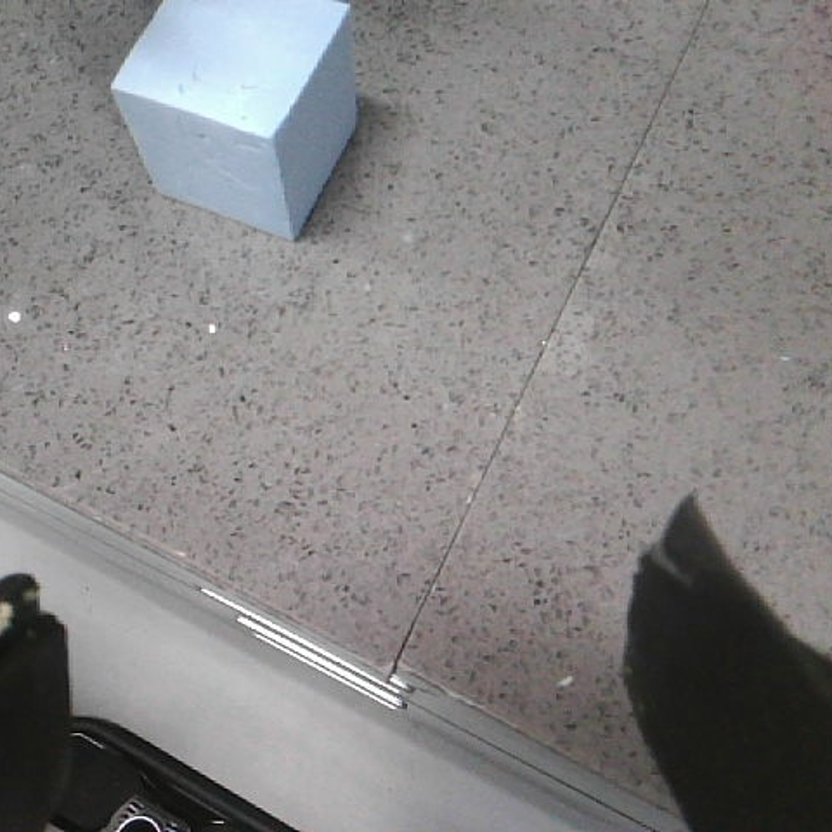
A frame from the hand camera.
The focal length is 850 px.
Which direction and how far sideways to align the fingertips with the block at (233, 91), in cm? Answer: left: 3.3
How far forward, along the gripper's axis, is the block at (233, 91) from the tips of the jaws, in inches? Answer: 7.5
